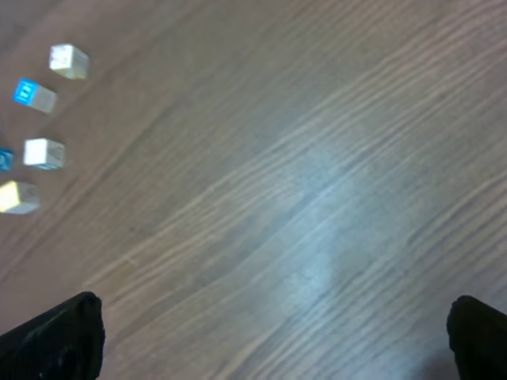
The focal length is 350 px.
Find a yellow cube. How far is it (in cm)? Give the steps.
Position in the image: (16, 194)
Edge pixels: (17, 182), (17, 213)
Span in the image = 213 − 182 = 31 px
Real span ≈ 3.9 cm
Distance = focal length × real span ÷ span in the image = 350 × 3.9 ÷ 31 = 44.0 cm
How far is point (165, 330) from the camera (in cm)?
38.1
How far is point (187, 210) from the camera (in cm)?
39.8
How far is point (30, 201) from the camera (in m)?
0.435
